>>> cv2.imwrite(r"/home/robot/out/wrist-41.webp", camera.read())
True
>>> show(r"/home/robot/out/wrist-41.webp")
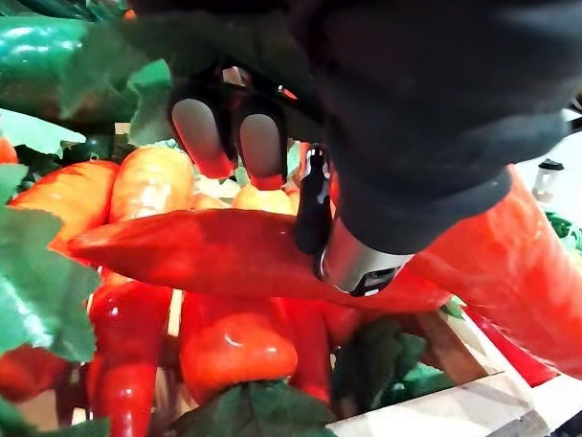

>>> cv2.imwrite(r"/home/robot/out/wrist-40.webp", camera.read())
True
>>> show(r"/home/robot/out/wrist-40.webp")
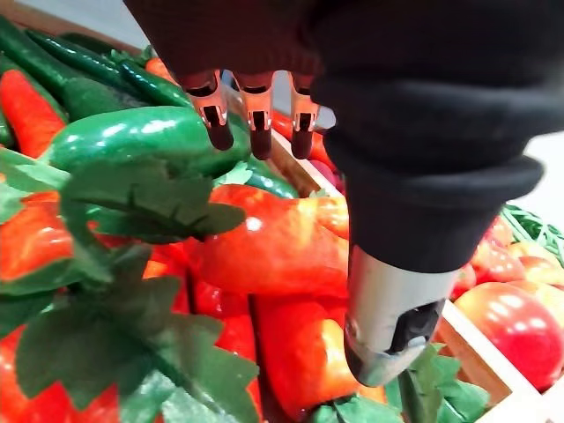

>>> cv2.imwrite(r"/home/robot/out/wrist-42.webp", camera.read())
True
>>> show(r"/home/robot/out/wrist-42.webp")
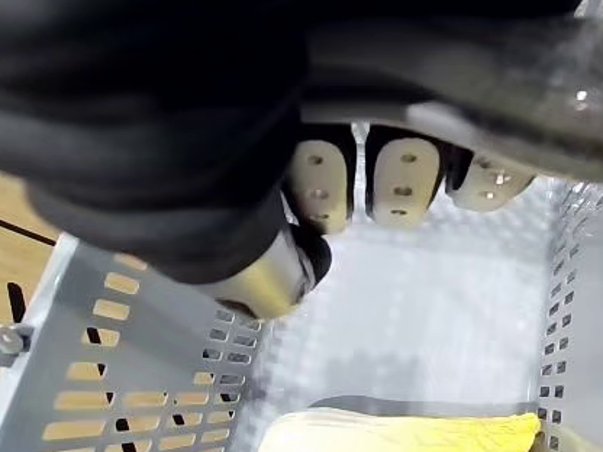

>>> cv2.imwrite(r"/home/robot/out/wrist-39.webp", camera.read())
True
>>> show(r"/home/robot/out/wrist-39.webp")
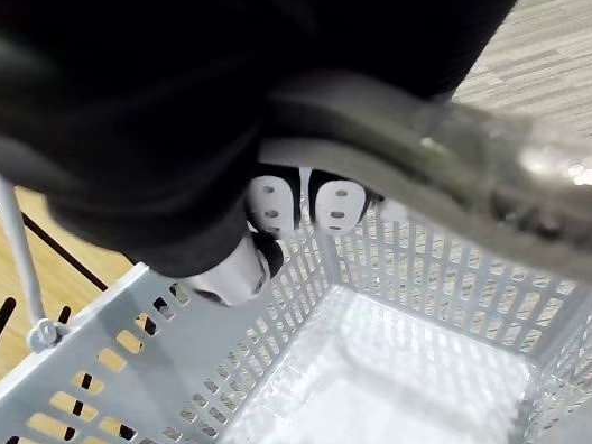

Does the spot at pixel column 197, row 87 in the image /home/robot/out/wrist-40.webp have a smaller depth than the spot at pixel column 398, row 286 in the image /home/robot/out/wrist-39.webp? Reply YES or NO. YES.
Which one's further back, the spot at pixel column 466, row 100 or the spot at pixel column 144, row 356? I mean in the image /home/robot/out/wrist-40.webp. The spot at pixel column 144, row 356.
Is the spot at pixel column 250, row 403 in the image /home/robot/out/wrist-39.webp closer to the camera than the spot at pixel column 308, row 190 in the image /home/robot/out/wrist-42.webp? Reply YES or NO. NO.
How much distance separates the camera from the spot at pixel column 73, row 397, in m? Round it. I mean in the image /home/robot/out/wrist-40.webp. 0.08 metres.
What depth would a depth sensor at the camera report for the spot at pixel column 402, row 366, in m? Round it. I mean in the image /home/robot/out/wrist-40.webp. 0.08 metres.
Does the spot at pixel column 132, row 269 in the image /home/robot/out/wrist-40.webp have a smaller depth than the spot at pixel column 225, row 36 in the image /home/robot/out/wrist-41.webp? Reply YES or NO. NO.
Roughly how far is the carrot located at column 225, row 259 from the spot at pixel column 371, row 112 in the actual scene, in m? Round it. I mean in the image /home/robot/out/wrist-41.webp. 0.08 metres.
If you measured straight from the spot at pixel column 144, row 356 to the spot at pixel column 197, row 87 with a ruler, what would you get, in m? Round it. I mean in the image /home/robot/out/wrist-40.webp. 0.10 metres.
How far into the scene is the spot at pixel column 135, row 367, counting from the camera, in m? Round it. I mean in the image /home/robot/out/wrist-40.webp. 0.08 metres.
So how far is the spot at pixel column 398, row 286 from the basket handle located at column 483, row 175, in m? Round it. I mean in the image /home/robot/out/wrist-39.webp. 0.28 metres.
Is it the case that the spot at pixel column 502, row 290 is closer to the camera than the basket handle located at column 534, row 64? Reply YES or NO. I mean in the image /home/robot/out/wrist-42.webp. NO.
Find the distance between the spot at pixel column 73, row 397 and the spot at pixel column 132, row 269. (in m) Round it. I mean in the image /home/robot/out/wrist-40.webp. 0.04 metres.
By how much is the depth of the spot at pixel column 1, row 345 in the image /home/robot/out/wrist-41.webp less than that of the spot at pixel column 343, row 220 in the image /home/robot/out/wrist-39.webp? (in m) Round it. 0.04 metres.
